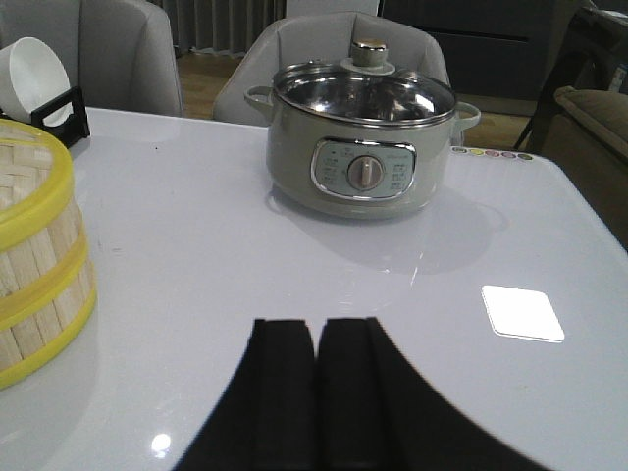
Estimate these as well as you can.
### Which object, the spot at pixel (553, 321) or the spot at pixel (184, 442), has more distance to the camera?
the spot at pixel (553, 321)

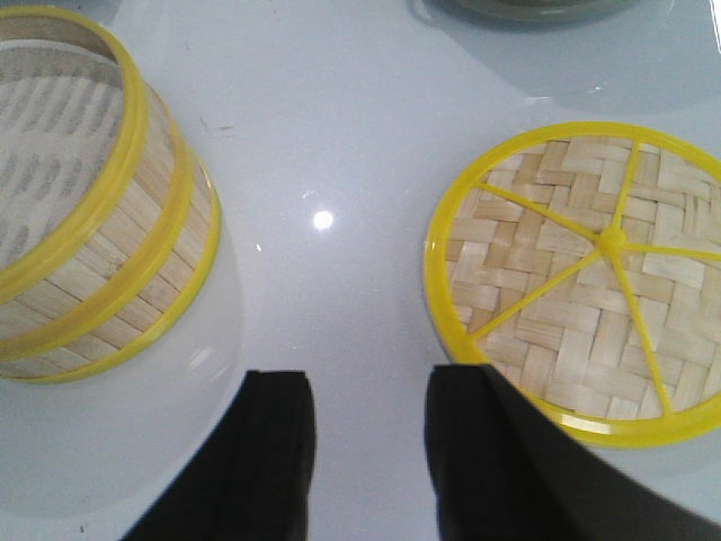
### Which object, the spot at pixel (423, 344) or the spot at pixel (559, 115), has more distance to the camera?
the spot at pixel (559, 115)

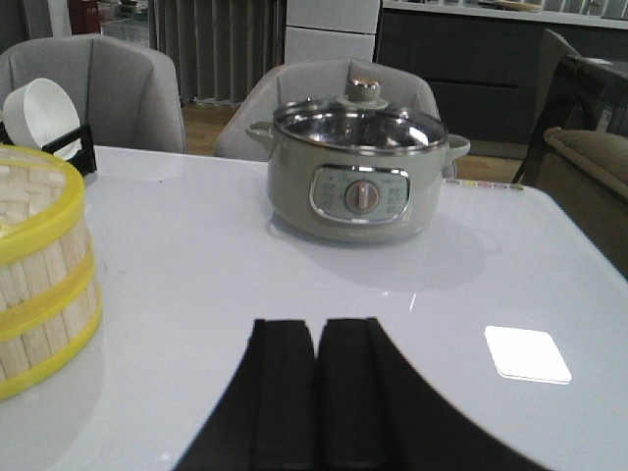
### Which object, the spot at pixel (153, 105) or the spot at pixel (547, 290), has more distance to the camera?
the spot at pixel (153, 105)

